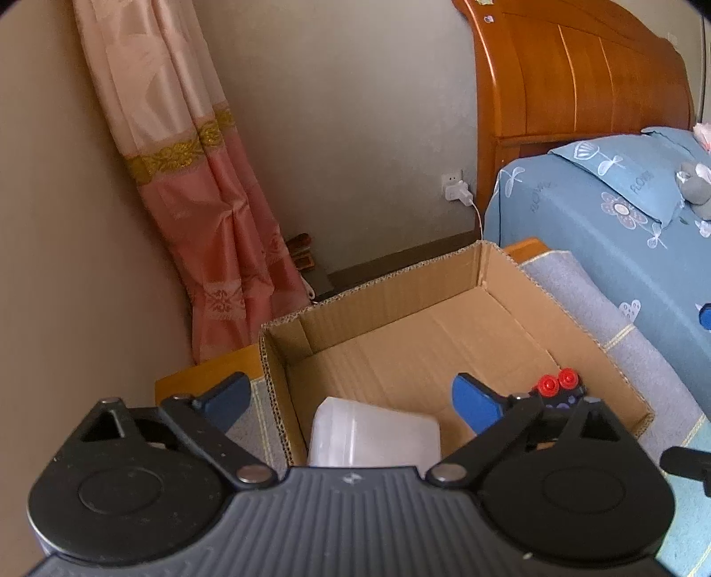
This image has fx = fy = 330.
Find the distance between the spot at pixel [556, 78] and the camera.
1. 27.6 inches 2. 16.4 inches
1

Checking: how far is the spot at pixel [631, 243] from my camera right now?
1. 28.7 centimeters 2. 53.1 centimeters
2

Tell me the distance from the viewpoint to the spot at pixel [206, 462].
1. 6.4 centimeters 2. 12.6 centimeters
1

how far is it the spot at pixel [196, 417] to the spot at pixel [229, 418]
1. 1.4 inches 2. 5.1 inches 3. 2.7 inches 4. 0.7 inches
1

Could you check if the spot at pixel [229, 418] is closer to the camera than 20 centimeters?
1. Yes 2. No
1

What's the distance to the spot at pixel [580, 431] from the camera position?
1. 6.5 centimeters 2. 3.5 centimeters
1

